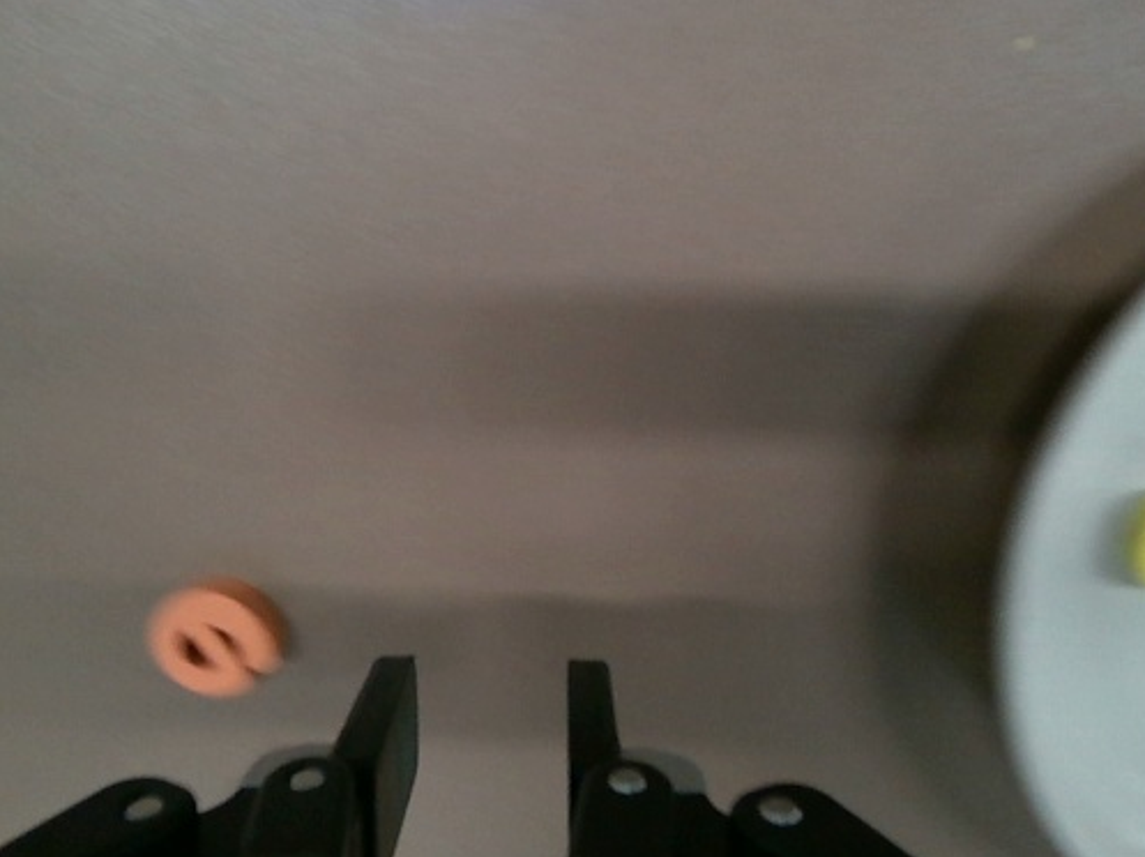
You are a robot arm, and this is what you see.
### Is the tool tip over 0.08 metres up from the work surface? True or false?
False

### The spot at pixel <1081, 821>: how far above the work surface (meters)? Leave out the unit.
0.019

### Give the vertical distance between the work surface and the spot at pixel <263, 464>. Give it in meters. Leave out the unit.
0.000

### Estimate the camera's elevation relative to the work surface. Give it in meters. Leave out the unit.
0.187

